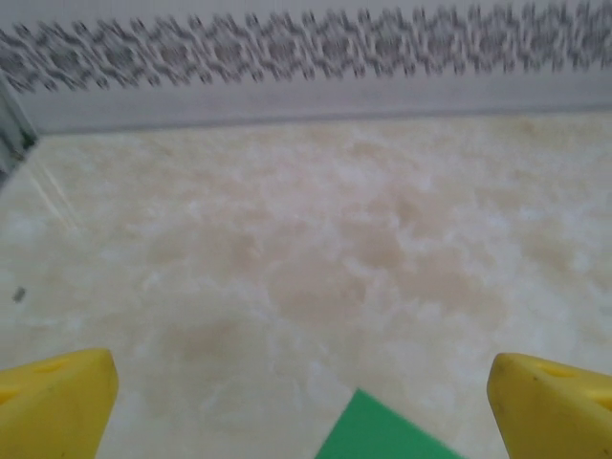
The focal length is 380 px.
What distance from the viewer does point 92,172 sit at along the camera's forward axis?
0.384 m

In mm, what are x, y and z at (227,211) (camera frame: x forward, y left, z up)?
(338, 65, 19)

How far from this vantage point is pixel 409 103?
1.532 feet

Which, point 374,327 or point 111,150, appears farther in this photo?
point 111,150

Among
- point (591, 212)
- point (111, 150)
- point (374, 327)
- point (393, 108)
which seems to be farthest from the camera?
point (393, 108)

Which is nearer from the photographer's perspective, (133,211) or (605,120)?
(133,211)

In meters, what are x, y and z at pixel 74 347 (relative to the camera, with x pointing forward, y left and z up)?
(0.250, 0.151, -0.077)

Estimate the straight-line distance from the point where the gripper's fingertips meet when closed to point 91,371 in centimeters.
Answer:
4.9

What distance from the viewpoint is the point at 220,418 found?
217mm

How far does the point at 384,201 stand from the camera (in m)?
0.341

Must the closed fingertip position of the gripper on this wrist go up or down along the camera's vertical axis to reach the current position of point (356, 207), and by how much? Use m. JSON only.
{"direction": "up", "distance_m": 0.056}

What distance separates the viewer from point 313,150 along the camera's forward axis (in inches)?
15.77

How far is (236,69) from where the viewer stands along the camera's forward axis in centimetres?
42.8

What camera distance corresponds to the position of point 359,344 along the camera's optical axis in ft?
0.807

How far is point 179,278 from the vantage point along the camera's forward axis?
0.287 meters

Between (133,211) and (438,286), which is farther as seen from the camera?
(133,211)

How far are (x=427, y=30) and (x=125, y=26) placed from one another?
1.067ft

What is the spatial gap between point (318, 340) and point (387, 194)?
0.161 m

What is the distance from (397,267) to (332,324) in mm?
72

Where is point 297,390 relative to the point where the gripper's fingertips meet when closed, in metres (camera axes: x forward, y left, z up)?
(0.133, 0.002, -0.061)

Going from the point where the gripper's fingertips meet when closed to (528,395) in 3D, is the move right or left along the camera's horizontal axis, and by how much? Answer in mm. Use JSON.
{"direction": "right", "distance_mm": 48}

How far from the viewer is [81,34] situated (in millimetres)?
396

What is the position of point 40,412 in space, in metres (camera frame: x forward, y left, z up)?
(0.069, 0.048, -0.033)

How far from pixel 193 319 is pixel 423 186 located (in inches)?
9.27

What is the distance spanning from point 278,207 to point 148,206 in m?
0.120

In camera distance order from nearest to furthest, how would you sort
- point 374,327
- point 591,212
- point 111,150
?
1. point 374,327
2. point 591,212
3. point 111,150

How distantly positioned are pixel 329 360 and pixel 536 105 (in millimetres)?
445
